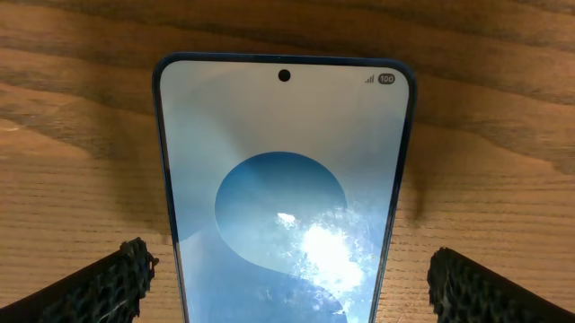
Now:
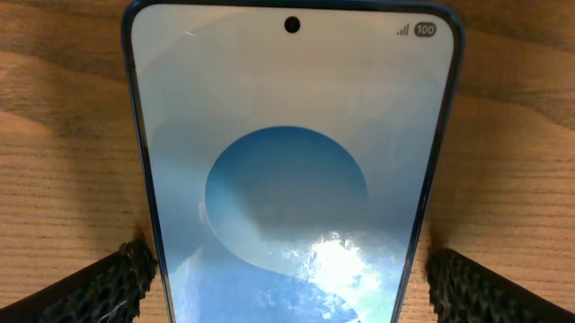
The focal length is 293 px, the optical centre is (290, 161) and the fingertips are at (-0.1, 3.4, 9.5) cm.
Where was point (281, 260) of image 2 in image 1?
[277, 259]
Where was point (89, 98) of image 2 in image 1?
[122, 128]
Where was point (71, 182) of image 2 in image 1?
[103, 196]
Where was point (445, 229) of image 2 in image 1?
[415, 233]
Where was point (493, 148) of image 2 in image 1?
[450, 166]
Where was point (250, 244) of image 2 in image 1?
[251, 246]
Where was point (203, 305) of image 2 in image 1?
[211, 299]
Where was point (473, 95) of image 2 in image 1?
[431, 125]
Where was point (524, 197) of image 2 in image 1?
[479, 206]
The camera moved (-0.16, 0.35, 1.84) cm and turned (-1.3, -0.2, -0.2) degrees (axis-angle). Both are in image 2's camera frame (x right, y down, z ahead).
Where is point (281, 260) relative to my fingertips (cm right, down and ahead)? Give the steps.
In image 1: (277, 259)
Lens distortion: small
Corrected for the turn = (277, 259) rotated by (1.3, 0.2, 0.2) degrees = (278, 252)
Parallax in y = 252 - 260 = -8 px, too small to triangulate
Depth by eye ≈ 8.6 cm
Right of the camera = (x - centre x) · depth / focal length = (281 - 290) · 8.6 / 293 = -0.3 cm
Down from the camera = (y - centre y) · depth / focal length = (260 - 161) · 8.6 / 293 = 2.9 cm
From the fingertips = (right, down, depth) - fingertips = (-0.3, 2.9, 8.6) - (-0.1, 3.4, 9.5) = (-0.2, -0.5, -0.9) cm
Between the fingers? yes
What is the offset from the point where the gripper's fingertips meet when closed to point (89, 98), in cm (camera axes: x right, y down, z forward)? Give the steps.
In image 1: (122, 128)
Lens distortion: small
Corrected for the turn = (122, 128) rotated by (1.3, 0.2, 0.2) degrees = (123, 121)
Parallax in x = 123 - 89 = 34 px
Pixels from centre = 123 - 290 = -167 px
Depth = (focal length · move right - pixels from centre · move ahead) / parallax = (293 · (-0.16) - (-167) · 1.84) / 34 = (-46.88 - (-307.28)) / 34 = 260.4 / 34 = 7.7 cm
Right of the camera = (x - centre x) · depth / focal length = (89 - 290) · 7.7 / 293 = -5.3 cm
Down from the camera = (y - centre y) · depth / focal length = (98 - 161) · 7.7 / 293 = -1.7 cm
From the fingertips = (right, down, depth) - fingertips = (-5.3, -1.7, 7.7) - (-0.1, 3.4, 9.5) = (-5.2, -5.1, -1.8) cm
Between the fingers? no
